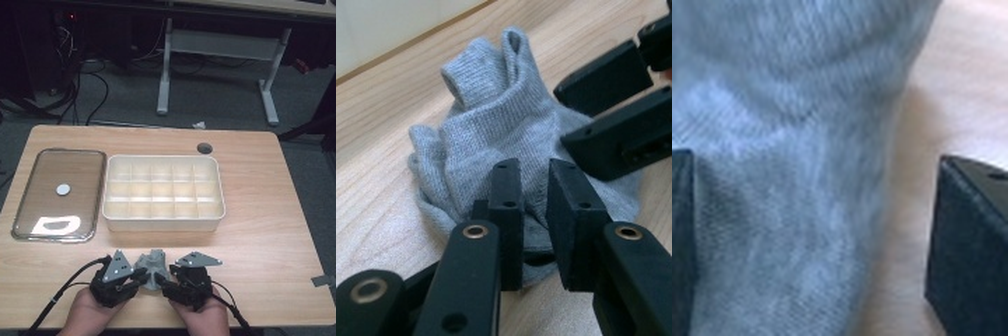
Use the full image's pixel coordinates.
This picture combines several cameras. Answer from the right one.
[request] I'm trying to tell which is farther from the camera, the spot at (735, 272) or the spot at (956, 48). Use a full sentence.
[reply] Looking at the spot at (735, 272) and the spot at (956, 48), the one further back is the spot at (956, 48).
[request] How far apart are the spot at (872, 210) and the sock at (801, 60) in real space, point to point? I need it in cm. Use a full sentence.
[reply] A straight line from the spot at (872, 210) to the sock at (801, 60) would be 2.2 centimeters long.
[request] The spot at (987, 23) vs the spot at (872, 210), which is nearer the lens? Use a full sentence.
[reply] Between the spot at (987, 23) and the spot at (872, 210), the one that comes first in depth is the spot at (872, 210).
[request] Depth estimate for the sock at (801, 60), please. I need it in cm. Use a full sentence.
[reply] From the viewpoint of this photo, the sock at (801, 60) is 8.9 centimeters away.
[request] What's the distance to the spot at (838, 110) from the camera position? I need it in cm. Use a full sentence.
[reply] Looking through the camera, the spot at (838, 110) is about 9.1 centimeters away.
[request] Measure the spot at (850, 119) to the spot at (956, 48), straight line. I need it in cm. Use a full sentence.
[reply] distance from the spot at (850, 119) to the spot at (956, 48) is roughly 5.0 centimeters
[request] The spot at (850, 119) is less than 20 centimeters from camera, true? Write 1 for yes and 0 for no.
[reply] 1
